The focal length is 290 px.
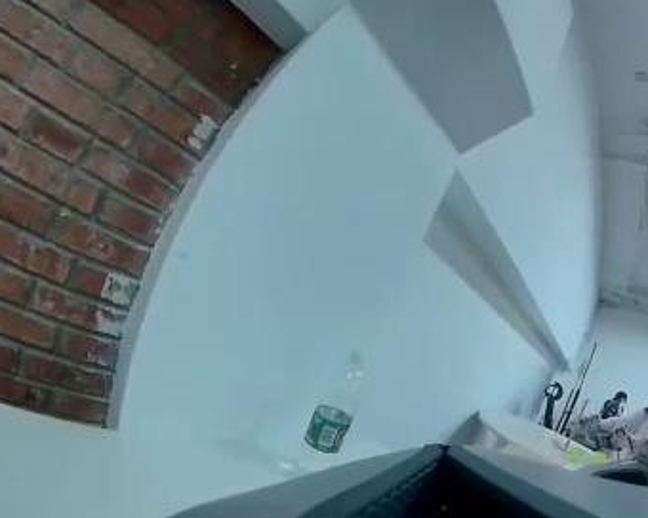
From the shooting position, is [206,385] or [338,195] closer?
[206,385]

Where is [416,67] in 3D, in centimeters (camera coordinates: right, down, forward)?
(14.5, -37.1, 49.7)

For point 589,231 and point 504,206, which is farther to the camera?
point 589,231

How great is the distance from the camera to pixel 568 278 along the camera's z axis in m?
1.649

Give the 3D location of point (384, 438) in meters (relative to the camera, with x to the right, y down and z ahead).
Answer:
(0.194, 0.713, 0.998)

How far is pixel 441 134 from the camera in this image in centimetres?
59.6

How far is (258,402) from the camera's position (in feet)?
1.569

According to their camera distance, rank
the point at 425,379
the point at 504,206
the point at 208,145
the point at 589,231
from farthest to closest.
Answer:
the point at 589,231
the point at 425,379
the point at 504,206
the point at 208,145

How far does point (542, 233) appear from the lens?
1.151 meters

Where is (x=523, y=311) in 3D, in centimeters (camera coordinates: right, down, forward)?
(127.3, 31.7, 153.7)

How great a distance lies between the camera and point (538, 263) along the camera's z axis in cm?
119.8

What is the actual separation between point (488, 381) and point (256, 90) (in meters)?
1.784

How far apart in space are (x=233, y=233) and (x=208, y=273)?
0.209ft

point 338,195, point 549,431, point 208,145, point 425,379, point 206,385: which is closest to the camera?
point 206,385

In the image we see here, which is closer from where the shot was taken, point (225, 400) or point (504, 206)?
point (225, 400)

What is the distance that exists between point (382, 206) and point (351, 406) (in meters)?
0.368

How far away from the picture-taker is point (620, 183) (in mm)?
1775

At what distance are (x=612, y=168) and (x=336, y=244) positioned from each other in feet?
9.480

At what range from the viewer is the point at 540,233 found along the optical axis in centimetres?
113.3

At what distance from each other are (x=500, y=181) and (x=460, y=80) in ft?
1.576

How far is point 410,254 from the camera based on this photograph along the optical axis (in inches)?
24.33

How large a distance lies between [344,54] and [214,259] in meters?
0.375

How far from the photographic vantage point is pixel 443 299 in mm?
1048
